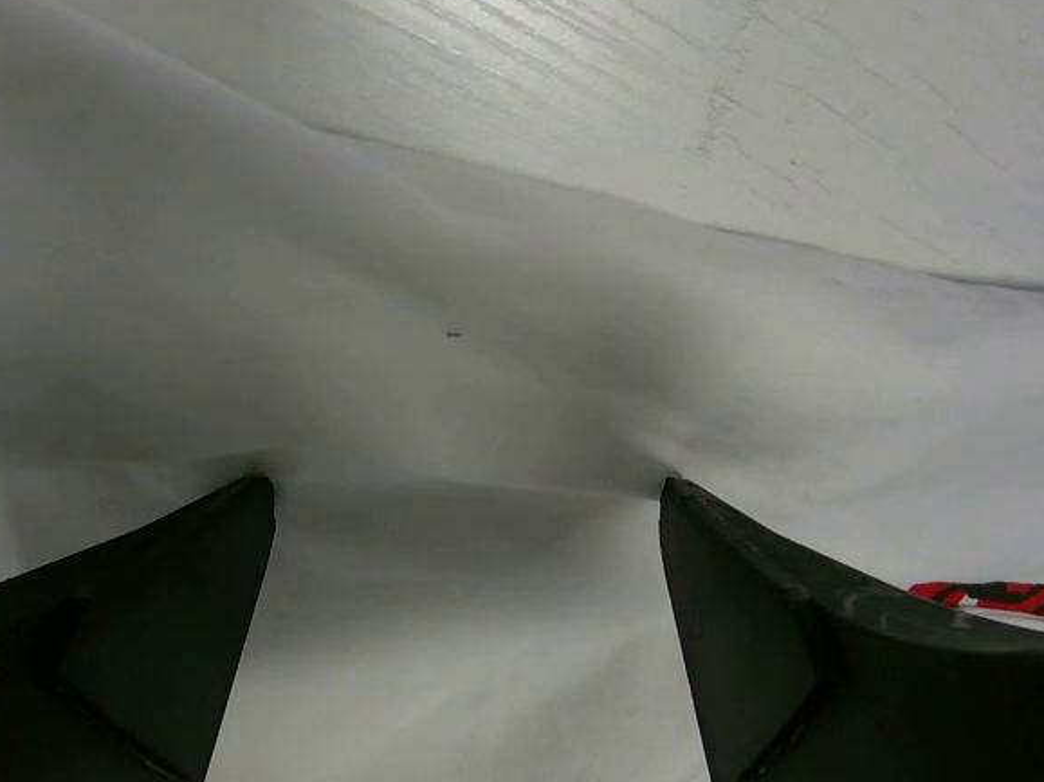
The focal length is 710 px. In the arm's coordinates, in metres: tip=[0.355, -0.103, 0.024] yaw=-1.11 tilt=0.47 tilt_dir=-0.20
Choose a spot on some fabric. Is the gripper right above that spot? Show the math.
Fabric: at (188, 289)
Spot straight below the gripper: (448, 466)
Gap right in the picture ≈ -0.045 m
Gap up in the picture ≈ 0.046 m
Picture right, in the arm's axes = (cos(yaw), sin(yaw)) = (cos(-1.11), sin(-1.11)) = (0.445, -0.896)
Picture up, in the arm's axes = (-sin(yaw), cos(yaw)) = (0.896, 0.445)
Move = gap right × picture right + gap up × picture up = -0.045 × (0.445, -0.896) + 0.046 × (0.896, 0.445) = (0.021, 0.061) m
Goal = tip + move = (0.355, -0.103) + (0.021, 0.061) = (0.376, -0.042) m
Length of the move = √(0.021² + 0.061²) = 0.065 m
Lined up (within 0.02 m)? 0.065 ≥ 0.02, so no
